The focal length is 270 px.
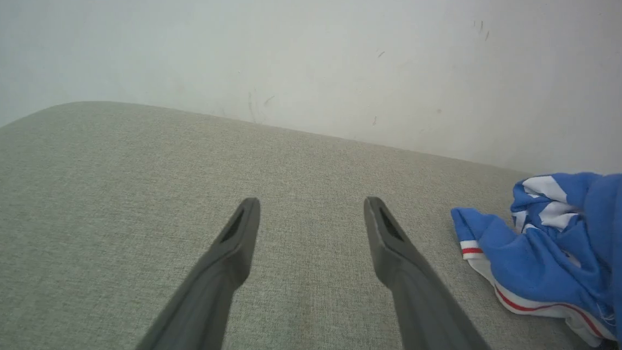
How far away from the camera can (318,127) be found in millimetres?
585

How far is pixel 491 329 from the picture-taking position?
0.19 meters

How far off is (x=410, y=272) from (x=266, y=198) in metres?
0.20

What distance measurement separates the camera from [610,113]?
52.7 cm

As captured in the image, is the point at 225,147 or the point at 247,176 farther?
the point at 225,147

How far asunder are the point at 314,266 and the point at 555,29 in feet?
1.99

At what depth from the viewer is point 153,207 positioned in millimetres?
234

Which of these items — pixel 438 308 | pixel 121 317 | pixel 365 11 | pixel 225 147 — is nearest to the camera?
pixel 438 308

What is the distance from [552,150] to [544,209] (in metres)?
0.53

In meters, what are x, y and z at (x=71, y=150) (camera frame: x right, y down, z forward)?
(-0.260, -0.027, 0.292)

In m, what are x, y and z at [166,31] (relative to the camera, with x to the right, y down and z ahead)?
(-0.266, -0.264, 0.491)

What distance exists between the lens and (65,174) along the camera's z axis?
25.6 cm

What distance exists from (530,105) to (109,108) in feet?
2.54

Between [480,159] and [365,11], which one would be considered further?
[480,159]

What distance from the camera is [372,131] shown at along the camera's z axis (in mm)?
585

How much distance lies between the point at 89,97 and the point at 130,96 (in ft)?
0.31

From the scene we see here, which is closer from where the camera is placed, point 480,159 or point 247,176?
point 247,176

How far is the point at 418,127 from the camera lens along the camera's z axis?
0.57 metres

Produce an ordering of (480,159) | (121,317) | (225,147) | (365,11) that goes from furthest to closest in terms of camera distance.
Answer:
(480,159), (365,11), (225,147), (121,317)

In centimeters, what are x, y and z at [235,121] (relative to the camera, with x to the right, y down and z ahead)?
(-11.7, -8.2, 42.1)

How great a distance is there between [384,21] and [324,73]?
14.2cm

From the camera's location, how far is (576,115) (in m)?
0.54

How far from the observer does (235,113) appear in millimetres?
578
